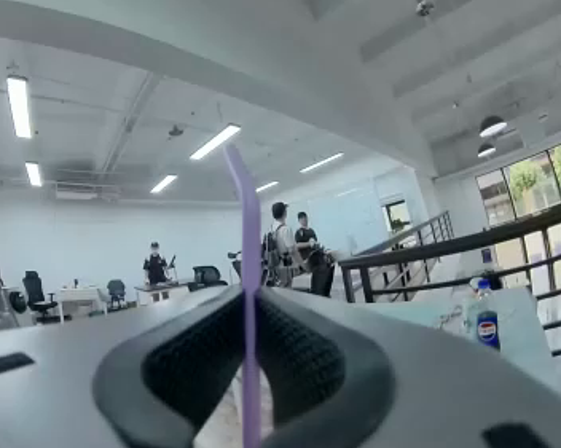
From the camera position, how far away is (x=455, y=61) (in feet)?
11.444

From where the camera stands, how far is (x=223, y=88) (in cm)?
129.7

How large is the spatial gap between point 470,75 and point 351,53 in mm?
3304

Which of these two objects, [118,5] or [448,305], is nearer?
[118,5]

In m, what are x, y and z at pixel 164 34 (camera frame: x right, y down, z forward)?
(-0.551, -0.887, 0.846)

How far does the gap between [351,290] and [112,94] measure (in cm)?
386.9

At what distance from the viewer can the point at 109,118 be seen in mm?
3193

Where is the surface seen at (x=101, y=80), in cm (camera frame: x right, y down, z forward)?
(-241.4, -182.7, 234.7)

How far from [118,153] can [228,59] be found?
4.359 m

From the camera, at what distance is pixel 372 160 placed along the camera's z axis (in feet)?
19.916

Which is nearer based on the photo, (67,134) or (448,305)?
(448,305)

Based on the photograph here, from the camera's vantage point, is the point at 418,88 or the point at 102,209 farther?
the point at 102,209

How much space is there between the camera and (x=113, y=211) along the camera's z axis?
18.587 ft

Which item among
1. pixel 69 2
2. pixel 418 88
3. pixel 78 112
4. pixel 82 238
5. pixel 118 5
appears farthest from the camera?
pixel 82 238

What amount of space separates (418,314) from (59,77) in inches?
169.35

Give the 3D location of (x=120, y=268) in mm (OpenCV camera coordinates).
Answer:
(-4146, 1328, 5677)

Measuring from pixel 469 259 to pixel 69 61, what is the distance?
10.061 m

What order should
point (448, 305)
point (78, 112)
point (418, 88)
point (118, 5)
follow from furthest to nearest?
1. point (418, 88)
2. point (78, 112)
3. point (448, 305)
4. point (118, 5)

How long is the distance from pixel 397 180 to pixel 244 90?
549.3 centimetres

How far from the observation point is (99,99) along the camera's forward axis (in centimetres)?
269.0

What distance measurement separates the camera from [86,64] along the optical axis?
2.010m

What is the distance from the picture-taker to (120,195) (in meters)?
5.516

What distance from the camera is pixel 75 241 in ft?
16.351
